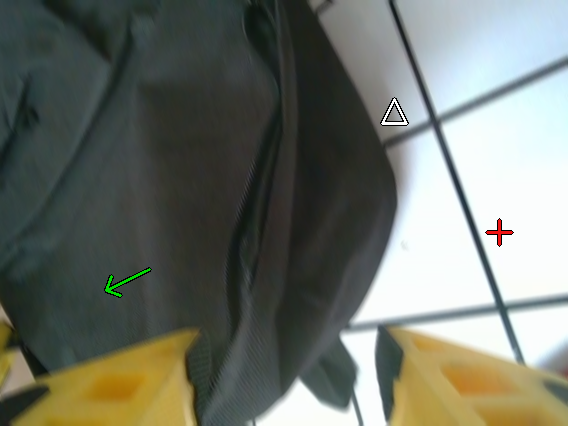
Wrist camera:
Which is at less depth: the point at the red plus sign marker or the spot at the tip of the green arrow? It looks like the point at the red plus sign marker is nearer.
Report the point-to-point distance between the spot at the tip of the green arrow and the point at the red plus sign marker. About 0.232 m apart.
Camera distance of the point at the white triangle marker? Approximately 0.204 m.
